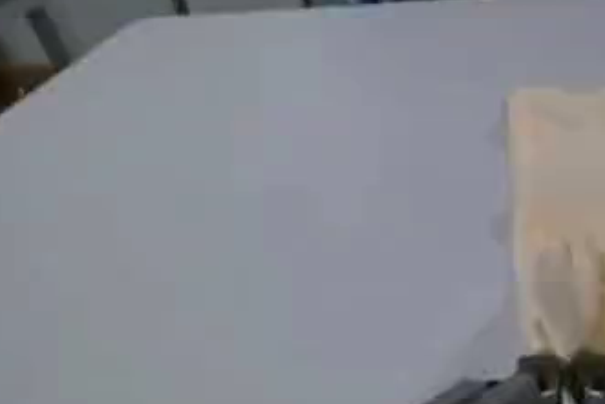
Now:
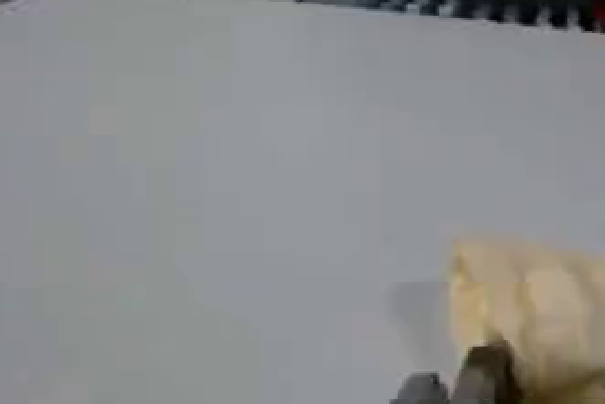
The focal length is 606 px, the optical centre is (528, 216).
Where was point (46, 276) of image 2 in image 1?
[224, 276]
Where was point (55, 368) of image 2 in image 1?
[261, 338]
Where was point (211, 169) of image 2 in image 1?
[310, 172]
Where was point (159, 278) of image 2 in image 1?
[307, 264]
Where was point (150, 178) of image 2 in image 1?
[266, 187]
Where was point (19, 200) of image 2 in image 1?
[176, 222]
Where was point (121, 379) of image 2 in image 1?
[310, 338]
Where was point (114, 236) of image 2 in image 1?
[259, 238]
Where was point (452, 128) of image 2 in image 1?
[495, 103]
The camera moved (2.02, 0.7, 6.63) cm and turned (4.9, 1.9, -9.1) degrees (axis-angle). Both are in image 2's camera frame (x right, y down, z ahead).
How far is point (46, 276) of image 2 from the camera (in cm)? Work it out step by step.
In image 1: (224, 276)
Lens distortion: small
With the camera's turn undone = (224, 276) rotated by (-4.9, -1.9, 9.1) degrees = (186, 278)
Parallax in x = 186 - 46 = 140 px
Pixels from centre = 186 - 528 = -342 px
Depth = (focal length * move right - pixels from centre * move ahead) / parallax = (606 * 2.02 - (-342) * 6.63) / 140 = (1224.12 - (-2267.46)) / 140 = 3491.58 / 140 = 24.9 cm
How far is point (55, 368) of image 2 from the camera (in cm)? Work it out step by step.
In image 1: (261, 338)
Lens distortion: small
With the camera's turn undone = (261, 338) rotated by (-4.9, -1.9, 9.1) degrees = (211, 348)
Parallax in x = 211 - 55 = 156 px
Pixels from centre = 211 - 528 = -317 px
Depth = (focal length * move right - pixels from centre * move ahead) / parallax = (606 * 2.02 - (-317) * 6.63) / 156 = (1224.12 - (-2101.71)) / 156 = 3325.83 / 156 = 21.3 cm
